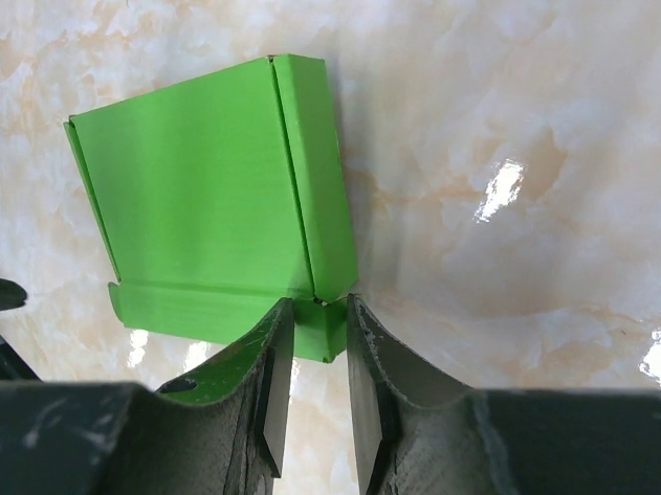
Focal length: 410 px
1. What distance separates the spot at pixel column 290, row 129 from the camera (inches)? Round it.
5
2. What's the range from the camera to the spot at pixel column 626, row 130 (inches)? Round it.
4
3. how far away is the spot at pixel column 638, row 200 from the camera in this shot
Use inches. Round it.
4
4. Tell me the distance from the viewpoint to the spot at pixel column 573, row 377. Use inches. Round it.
5
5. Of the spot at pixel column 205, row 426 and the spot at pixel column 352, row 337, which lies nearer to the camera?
spot at pixel column 205, row 426
